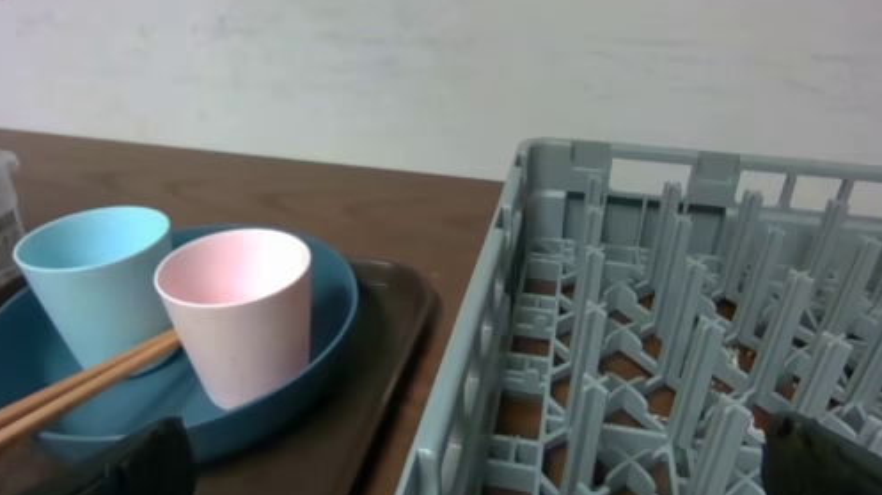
Sideways direction to move the gripper toward the pale-pink cup at (235,277)?

left

In this photo, with respect to the pale-pink cup at (235,277), does the light-blue cup at (86,277) appear left or right?

left

